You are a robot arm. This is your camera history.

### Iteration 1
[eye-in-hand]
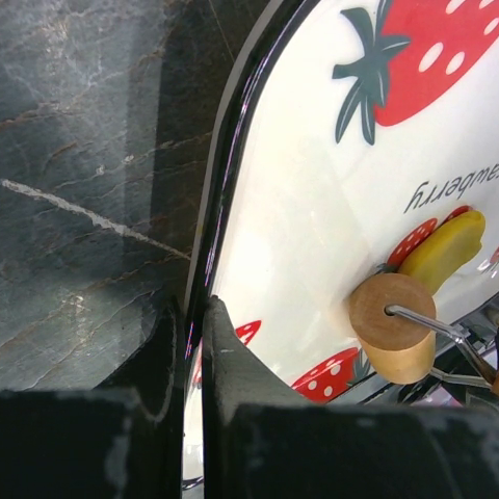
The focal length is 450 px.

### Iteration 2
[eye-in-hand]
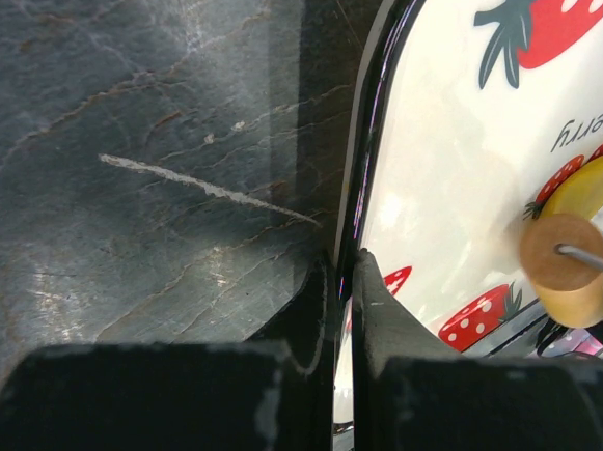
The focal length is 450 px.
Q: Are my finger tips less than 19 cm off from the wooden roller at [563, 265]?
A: yes
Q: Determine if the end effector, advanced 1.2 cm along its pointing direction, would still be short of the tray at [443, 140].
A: yes

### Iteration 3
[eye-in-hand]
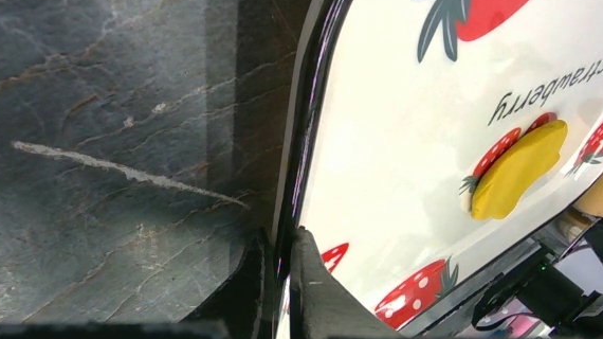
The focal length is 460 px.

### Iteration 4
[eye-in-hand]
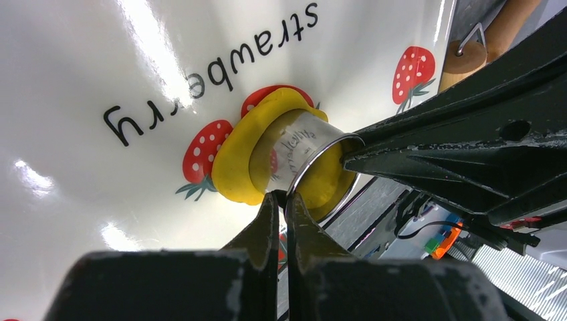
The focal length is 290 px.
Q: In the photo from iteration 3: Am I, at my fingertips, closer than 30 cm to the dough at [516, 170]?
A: yes
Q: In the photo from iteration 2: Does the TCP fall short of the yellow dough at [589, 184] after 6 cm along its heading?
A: yes
